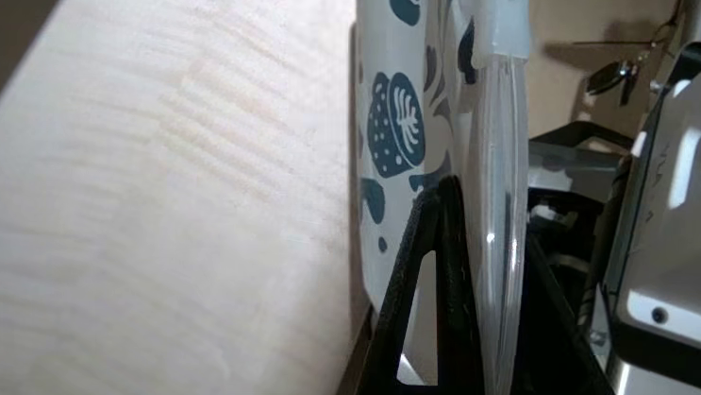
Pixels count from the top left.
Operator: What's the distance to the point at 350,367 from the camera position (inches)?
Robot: Depth: 11.8 inches.
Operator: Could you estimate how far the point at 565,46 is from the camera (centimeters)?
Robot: Maybe 119.5 centimeters.
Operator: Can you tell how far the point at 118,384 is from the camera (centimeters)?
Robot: Close to 28.5 centimeters.
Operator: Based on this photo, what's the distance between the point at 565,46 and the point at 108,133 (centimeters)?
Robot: I'd say 106.6 centimeters.
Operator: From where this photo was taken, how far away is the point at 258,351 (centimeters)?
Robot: Depth: 29.2 centimeters.
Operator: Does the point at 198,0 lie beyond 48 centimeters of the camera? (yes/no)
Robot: no
